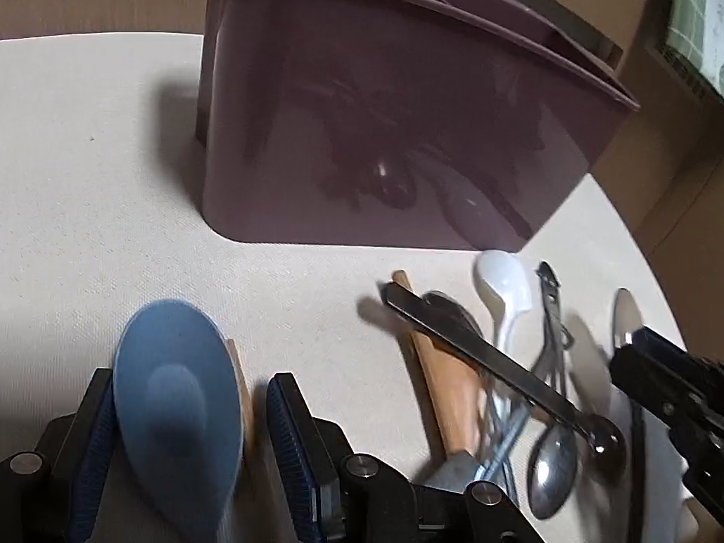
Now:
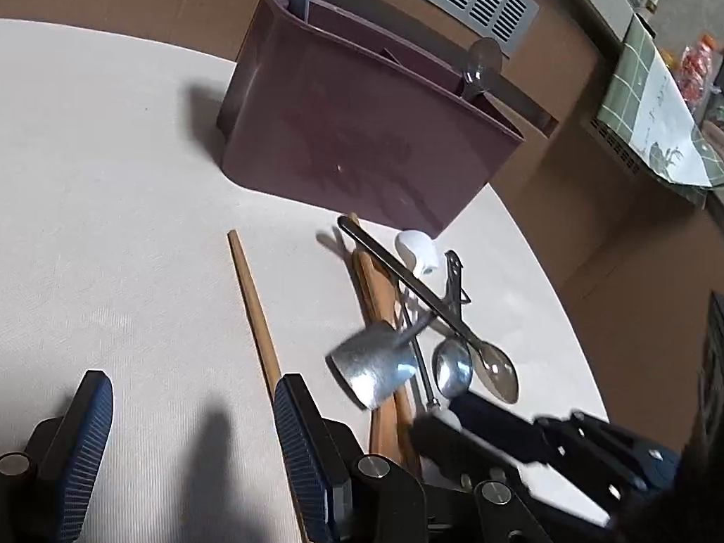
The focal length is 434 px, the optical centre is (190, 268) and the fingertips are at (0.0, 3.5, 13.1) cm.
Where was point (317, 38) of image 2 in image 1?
out of view
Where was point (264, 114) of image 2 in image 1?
[249, 109]
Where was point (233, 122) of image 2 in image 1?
[207, 135]
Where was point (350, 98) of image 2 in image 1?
[371, 58]
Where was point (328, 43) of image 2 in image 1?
out of view
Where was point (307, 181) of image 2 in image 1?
[333, 201]
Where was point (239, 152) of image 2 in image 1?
[224, 182]
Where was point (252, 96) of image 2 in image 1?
[221, 89]
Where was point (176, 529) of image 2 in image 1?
out of view
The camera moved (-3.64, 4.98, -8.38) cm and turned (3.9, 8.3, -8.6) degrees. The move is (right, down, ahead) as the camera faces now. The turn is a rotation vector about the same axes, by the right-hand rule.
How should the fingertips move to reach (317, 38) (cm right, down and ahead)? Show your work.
Match in image 1: out of view, so can't triangulate
Depth ≈ 17.8 cm
Right of the camera ≈ 6.0 cm
Down from the camera ≈ -10.9 cm
Offset = (right, down, depth) - fingertips = (6.0, -10.9, 17.8) - (0.0, 3.5, 13.1) = (6.0, -14.4, 4.7) cm
Between the fingers? no
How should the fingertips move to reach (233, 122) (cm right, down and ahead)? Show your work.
Match in image 1: (207, 135)
Lens distortion: small
With the camera's turn undone = (207, 135) rotated by (-3.9, -8.3, 8.6) degrees = (162, 166)
Disparity in x = 162 - 233 = -71 px
Pixels from centre = 162 - 190 = -28 px
Depth = (focal length · move right - pixels from centre · move ahead) / disparity = (434 · (-3.64) - (-28) · (-8.38)) / (-71) = (-1579.76 - 234.64) / (-71) = -1814.4 / (-71) = 25.6 cm
Right of the camera ≈ 2.7 cm
Down from the camera ≈ -9.0 cm
Offset = (right, down, depth) - fingertips = (2.7, -9.0, 25.6) - (0.0, 3.5, 13.1) = (2.7, -12.5, 12.5) cm
Between the fingers? no
